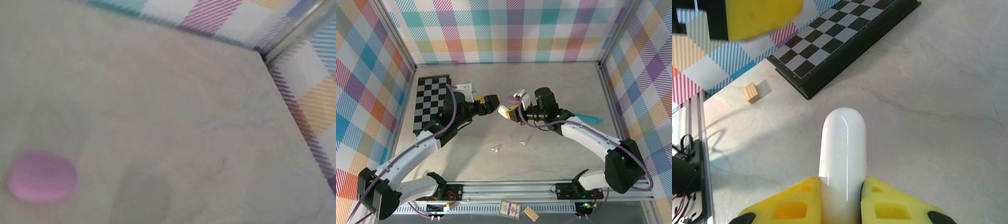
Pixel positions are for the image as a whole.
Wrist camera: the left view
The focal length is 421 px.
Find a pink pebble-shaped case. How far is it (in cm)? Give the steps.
Location: (42, 177)
Opposite edges: (8, 177), (77, 177)
Apparent span = 77 - 8 = 69 px
Actual span ~ 5.9 cm
Depth = focal length * actual span / apparent span = 421 * 5.9 / 69 = 36.0 cm
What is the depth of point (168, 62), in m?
0.630
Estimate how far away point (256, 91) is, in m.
0.758
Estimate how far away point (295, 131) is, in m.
0.763
